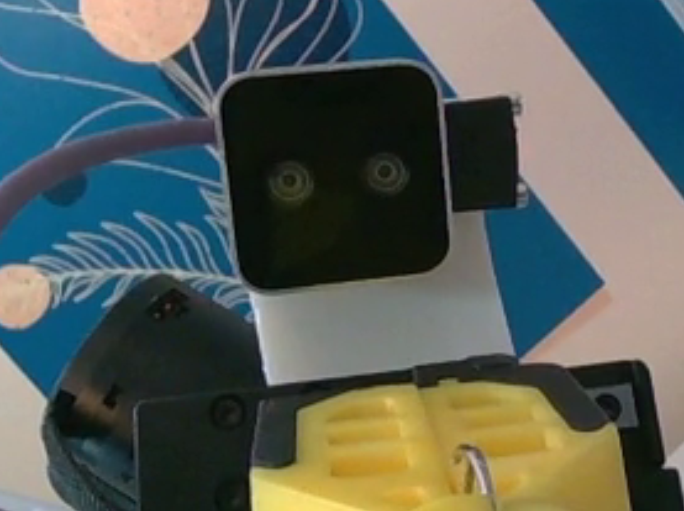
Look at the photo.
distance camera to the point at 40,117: 0.81 m
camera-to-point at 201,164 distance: 0.82 m
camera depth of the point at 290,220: 0.19 m
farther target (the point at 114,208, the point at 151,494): The point at 114,208
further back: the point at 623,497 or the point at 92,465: The point at 92,465
